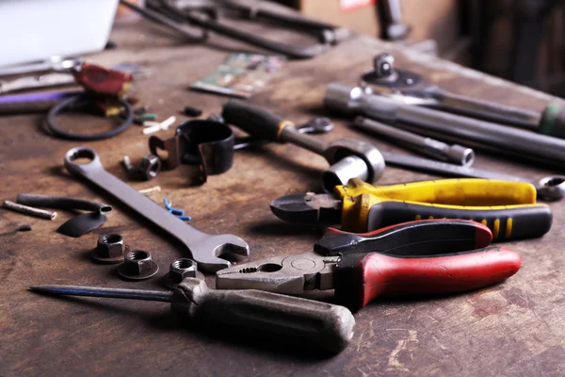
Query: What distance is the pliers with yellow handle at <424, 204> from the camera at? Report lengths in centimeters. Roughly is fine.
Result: It's 63 centimeters away.
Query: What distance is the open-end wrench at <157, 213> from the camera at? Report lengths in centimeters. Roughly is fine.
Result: It's 66 centimeters away.
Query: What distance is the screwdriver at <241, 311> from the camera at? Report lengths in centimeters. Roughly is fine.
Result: It's 55 centimeters away.
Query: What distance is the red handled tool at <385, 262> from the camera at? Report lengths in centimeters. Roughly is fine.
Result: It's 57 centimeters away.
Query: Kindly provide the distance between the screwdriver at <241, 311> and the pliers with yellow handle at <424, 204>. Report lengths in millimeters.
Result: Estimated: 148 millimeters.
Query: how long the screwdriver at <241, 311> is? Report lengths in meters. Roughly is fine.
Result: Roughly 0.17 meters at its longest.
